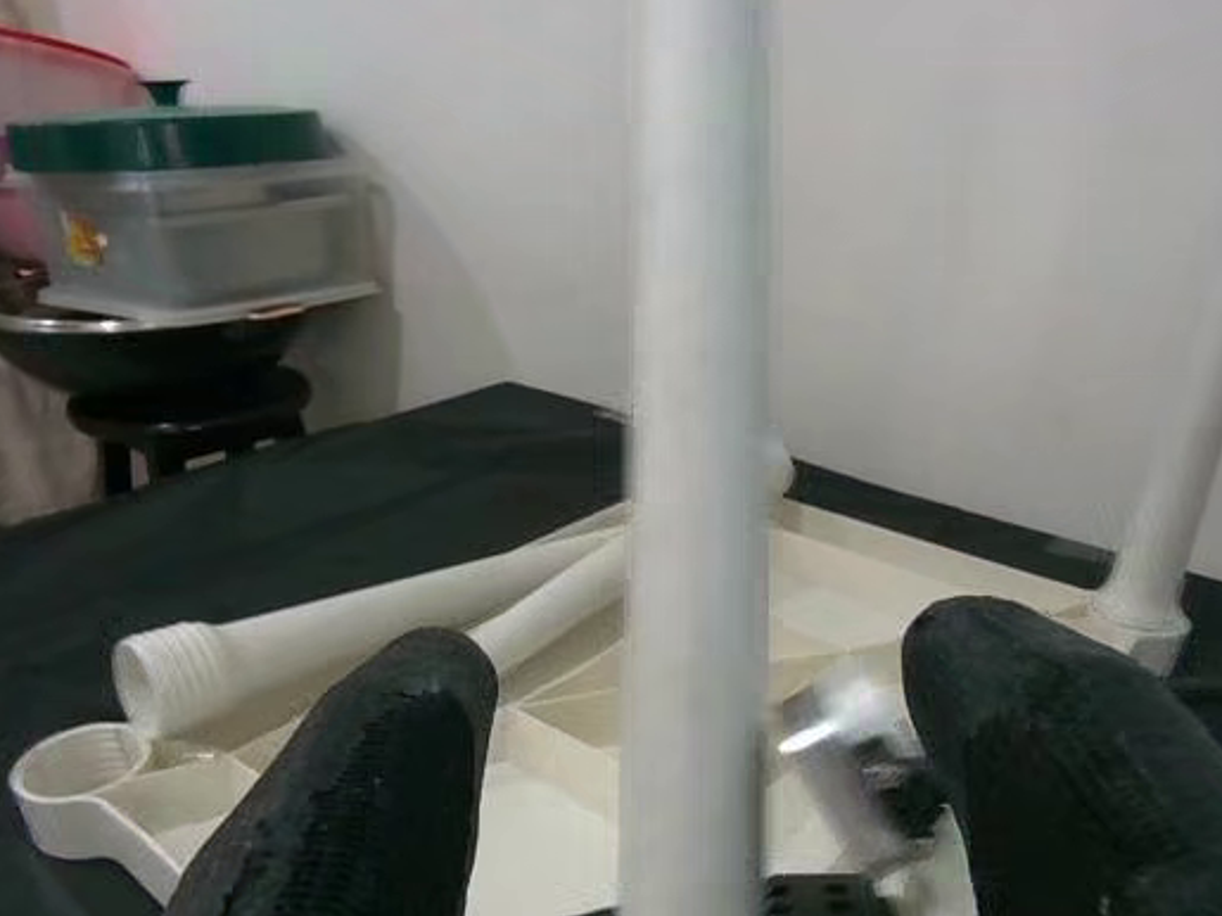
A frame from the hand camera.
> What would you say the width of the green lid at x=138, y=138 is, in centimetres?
Approx. 5.2 cm
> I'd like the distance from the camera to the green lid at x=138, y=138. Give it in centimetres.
Approx. 85.2 cm
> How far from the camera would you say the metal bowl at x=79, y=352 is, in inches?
Approx. 35.4 in
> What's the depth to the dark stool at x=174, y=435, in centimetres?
Approx. 97.3 cm
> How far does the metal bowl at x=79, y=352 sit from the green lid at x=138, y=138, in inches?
Approx. 8.1 in
